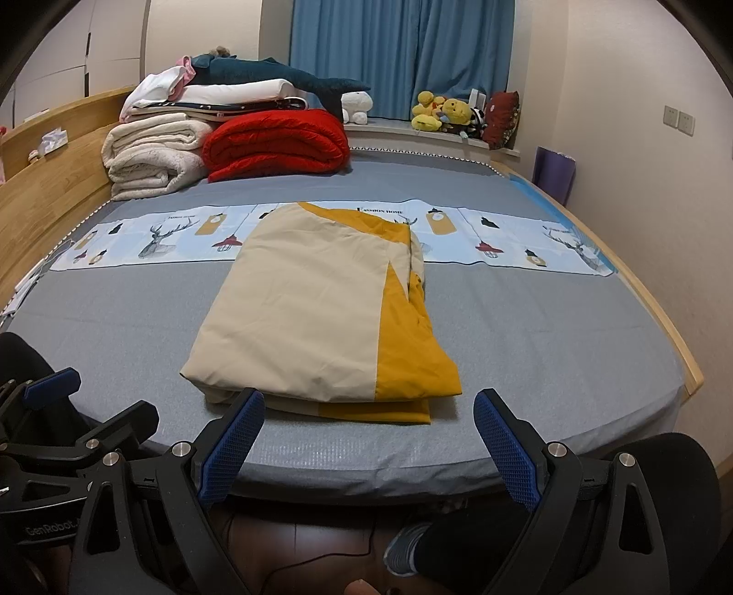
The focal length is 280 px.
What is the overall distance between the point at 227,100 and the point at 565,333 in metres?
1.31

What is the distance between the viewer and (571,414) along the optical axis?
29.5cm

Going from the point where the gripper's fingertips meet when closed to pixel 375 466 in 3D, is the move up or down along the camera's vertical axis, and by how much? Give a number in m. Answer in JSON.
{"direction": "down", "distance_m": 0.125}

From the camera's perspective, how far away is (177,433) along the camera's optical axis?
0.26 m

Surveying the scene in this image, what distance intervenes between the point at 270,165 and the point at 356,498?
1045mm

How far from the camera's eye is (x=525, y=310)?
1.495 ft

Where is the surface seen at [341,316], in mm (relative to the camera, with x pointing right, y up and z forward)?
(-28, -8, 309)

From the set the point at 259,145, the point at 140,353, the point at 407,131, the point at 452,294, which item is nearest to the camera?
the point at 140,353

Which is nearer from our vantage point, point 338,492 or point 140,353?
point 338,492

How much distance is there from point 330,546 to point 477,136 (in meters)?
1.88

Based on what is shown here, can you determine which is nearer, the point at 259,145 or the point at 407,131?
the point at 259,145

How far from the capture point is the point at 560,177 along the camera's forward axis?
1.07m

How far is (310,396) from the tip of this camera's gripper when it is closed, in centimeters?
14.8

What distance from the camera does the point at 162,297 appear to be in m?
0.43

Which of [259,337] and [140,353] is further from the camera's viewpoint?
[140,353]

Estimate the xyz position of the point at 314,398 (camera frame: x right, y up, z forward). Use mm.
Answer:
(-50, -86, 260)

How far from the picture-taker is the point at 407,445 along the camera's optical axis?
27.4 centimetres

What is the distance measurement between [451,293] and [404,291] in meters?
0.15

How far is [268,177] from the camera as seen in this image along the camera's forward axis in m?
0.93

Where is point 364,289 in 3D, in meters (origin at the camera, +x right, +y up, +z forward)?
(-0.002, 0.026, 0.351)

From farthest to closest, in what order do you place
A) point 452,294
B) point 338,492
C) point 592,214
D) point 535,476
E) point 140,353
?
point 592,214
point 452,294
point 140,353
point 338,492
point 535,476

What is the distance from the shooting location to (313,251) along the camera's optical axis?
0.40m

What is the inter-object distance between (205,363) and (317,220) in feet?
0.96

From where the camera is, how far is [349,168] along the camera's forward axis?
1032 mm

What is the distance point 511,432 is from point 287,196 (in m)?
0.86

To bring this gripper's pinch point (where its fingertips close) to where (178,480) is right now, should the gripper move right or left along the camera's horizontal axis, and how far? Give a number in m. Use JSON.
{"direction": "left", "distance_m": 0.055}

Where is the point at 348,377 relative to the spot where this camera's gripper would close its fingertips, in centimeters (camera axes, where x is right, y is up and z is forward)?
(-1.8, -2.8, 13.4)
